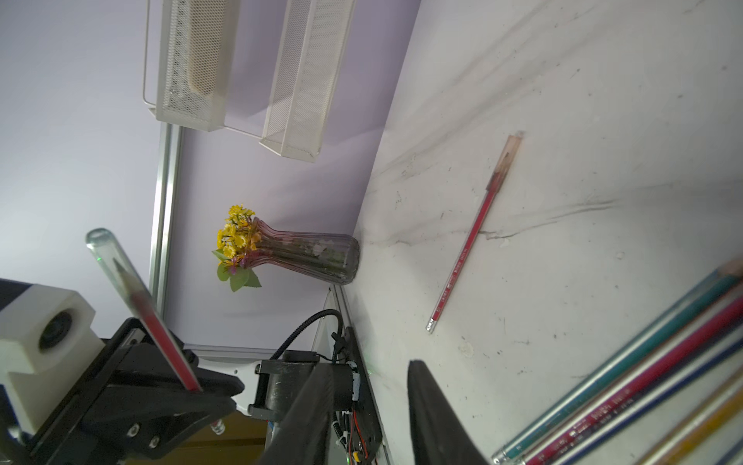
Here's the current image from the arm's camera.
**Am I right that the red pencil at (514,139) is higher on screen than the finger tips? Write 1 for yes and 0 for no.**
1.

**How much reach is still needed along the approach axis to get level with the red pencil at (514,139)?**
Still 6.7 in.

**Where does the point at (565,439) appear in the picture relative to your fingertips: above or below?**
In the picture, the point at (565,439) is below the fingertips.

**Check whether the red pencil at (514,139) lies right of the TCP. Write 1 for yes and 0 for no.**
1

